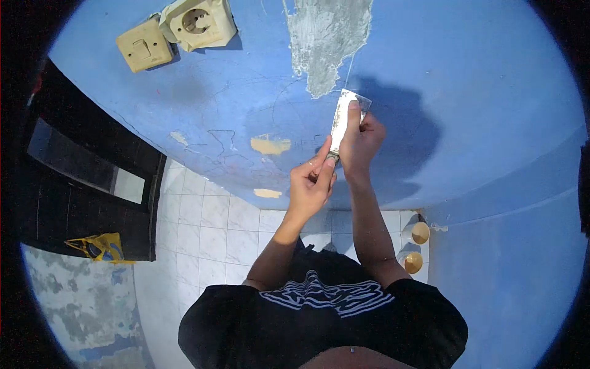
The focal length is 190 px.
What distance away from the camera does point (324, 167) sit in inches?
12.36

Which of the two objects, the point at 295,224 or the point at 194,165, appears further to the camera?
the point at 194,165

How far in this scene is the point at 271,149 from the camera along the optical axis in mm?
492

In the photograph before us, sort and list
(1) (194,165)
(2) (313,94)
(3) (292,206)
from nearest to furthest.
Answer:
(2) (313,94) < (3) (292,206) < (1) (194,165)

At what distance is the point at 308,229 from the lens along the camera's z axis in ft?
5.056

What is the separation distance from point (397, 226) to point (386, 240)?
4.446ft

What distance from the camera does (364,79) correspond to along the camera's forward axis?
24.5cm

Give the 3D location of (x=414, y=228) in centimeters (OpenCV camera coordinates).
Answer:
(92.3, 33.5, 136.4)

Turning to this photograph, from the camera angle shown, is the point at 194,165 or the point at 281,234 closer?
the point at 281,234

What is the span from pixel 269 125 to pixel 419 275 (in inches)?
67.21

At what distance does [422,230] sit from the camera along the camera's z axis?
133.9cm

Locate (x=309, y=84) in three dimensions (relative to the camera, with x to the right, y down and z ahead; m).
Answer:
(0.008, -0.163, 0.265)

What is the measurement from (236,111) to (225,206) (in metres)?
1.543

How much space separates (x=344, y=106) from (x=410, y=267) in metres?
1.484

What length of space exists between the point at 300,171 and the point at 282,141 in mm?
177

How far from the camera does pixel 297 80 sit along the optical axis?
0.257m

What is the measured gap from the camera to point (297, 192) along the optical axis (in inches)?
12.18

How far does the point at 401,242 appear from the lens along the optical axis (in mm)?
1482

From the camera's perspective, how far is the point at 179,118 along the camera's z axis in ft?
1.078

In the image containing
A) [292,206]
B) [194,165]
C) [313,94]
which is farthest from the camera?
[194,165]

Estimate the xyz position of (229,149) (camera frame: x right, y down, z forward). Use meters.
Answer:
(-0.210, -0.109, 0.491)

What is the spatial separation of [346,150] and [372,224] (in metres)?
0.160
